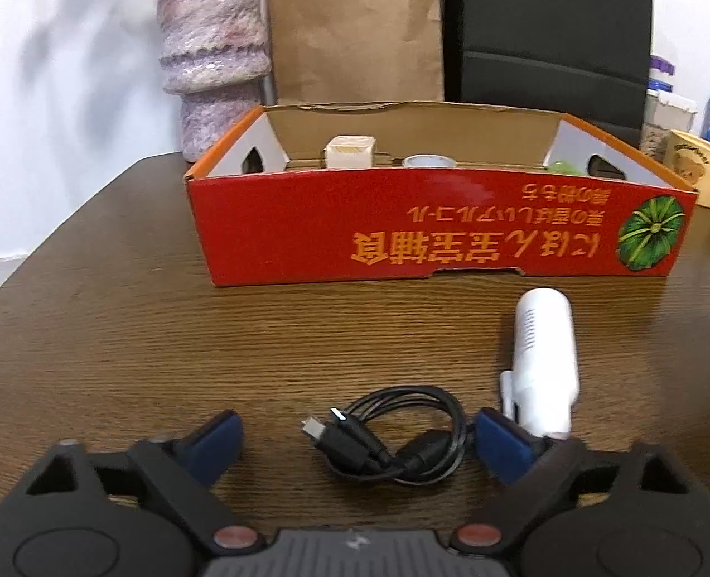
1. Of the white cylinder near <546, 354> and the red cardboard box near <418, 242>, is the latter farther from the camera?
yep
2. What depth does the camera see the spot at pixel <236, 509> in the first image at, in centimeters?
13.0
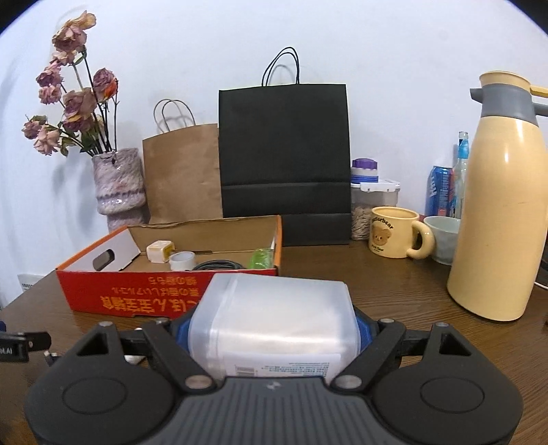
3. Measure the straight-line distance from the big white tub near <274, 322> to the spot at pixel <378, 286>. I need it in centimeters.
29.6
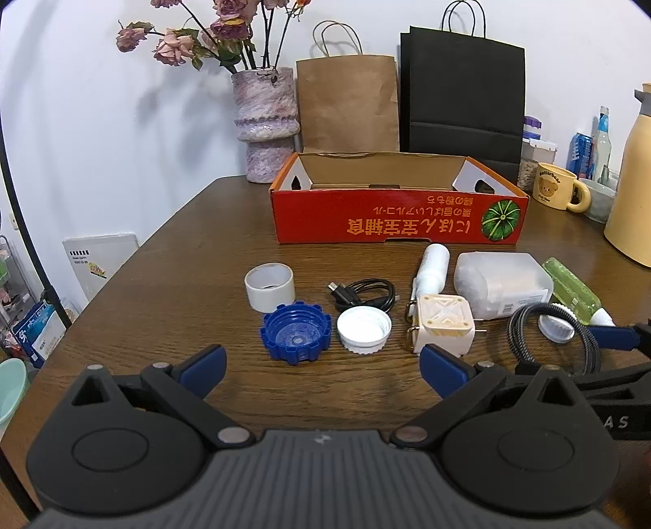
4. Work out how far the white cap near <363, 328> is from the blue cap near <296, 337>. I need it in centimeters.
5.1
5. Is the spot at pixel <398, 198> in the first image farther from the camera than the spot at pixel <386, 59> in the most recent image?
nope
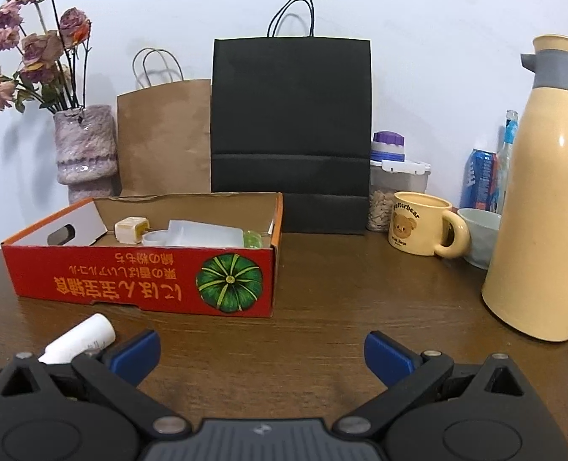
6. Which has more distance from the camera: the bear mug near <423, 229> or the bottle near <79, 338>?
bear mug
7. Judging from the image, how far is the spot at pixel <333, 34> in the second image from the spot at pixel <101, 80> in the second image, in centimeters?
53.2
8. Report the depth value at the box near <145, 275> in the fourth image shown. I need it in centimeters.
26.5
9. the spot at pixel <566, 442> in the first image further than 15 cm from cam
nope
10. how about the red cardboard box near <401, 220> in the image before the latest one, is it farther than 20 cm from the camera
yep
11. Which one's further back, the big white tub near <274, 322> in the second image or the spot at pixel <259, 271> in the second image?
spot at pixel <259, 271> in the second image
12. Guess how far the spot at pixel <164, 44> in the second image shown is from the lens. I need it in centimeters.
45.8
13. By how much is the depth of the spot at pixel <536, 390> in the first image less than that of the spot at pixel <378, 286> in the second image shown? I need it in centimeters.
20.1
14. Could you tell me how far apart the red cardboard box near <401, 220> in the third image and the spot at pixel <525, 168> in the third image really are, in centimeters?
43.2
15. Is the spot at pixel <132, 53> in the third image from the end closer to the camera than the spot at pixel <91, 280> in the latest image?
nope
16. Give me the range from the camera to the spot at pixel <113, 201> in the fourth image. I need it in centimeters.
47.1
